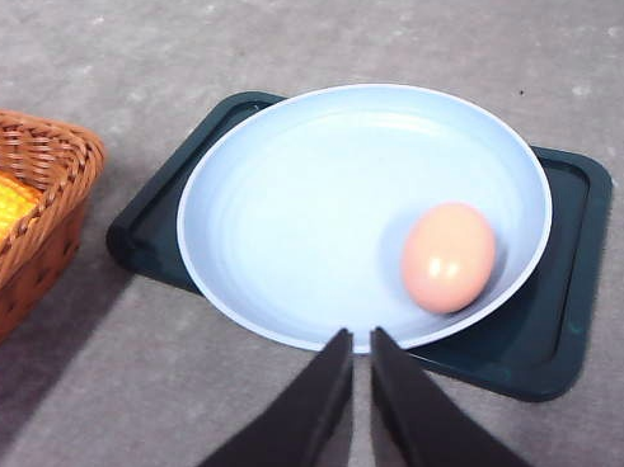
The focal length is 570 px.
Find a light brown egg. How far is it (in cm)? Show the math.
Position in the image: (447, 258)
Edge pixels: (422, 309), (473, 206)
Apparent span = sqrt((473 - 422)^2 + (309 - 206)^2) = 115 px
Real span: about 5.6 cm
Distance = focal length * real span / apparent span = 570 * 5.6 / 115 = 27.8 cm
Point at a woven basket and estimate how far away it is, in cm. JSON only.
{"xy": [18, 152], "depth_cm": 33.2}
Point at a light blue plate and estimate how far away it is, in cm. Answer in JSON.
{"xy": [310, 196], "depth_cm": 34.4}
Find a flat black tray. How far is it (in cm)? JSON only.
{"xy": [564, 322], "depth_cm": 27.5}
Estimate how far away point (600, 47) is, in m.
0.441
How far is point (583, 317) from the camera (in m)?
0.276
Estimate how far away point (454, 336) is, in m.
0.277
